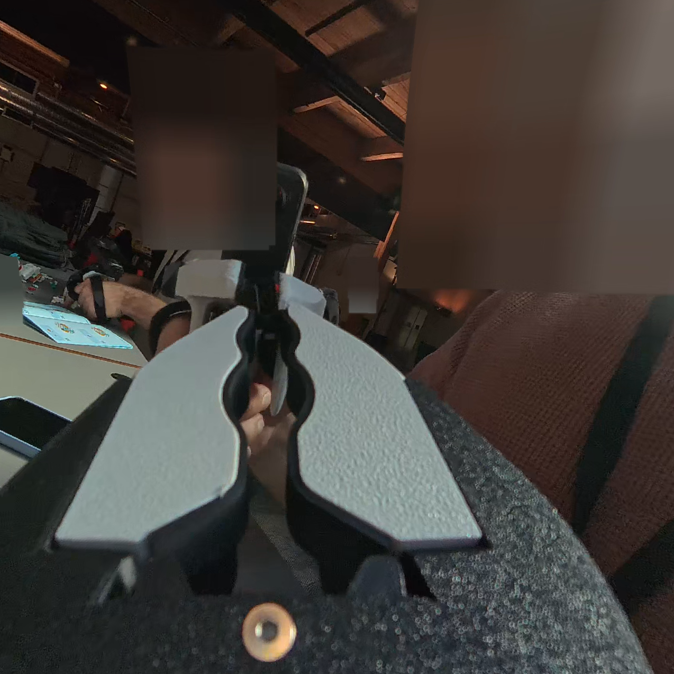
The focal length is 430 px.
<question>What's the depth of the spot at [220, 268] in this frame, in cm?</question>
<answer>15.3</answer>
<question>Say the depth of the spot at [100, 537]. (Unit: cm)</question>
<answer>5.9</answer>
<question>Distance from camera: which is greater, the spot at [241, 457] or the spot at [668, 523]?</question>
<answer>spot at [668, 523]</answer>
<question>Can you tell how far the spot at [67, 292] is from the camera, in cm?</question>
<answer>100.1</answer>
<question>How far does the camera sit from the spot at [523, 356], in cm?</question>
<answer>31.8</answer>
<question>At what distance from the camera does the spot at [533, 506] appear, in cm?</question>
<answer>7.4</answer>
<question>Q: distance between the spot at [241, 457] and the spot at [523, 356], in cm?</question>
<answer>28.2</answer>
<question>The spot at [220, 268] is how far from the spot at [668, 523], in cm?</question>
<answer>22.2</answer>
